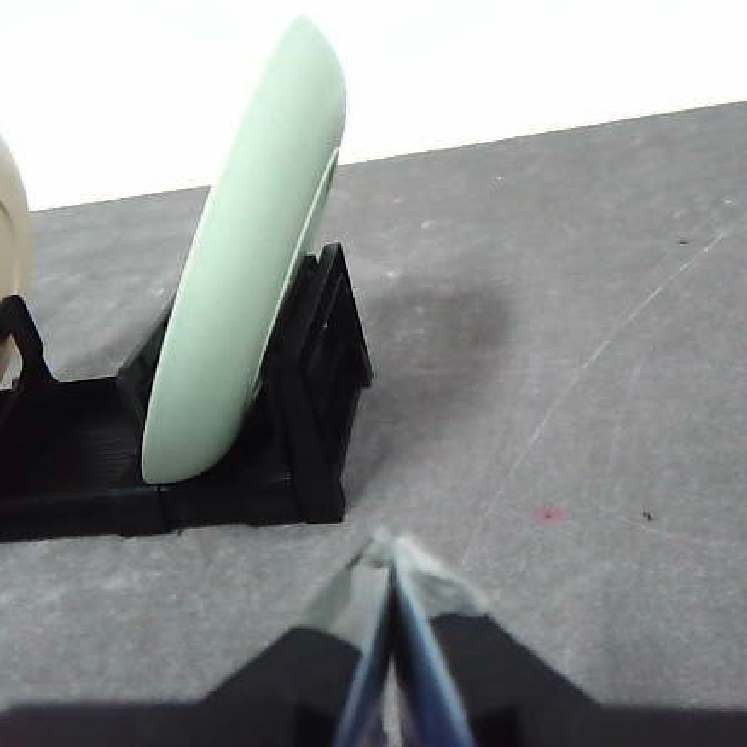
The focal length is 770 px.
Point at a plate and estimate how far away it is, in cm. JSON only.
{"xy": [265, 205], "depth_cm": 24.1}
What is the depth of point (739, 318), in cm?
39.1
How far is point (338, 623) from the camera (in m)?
0.097
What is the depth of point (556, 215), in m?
0.544
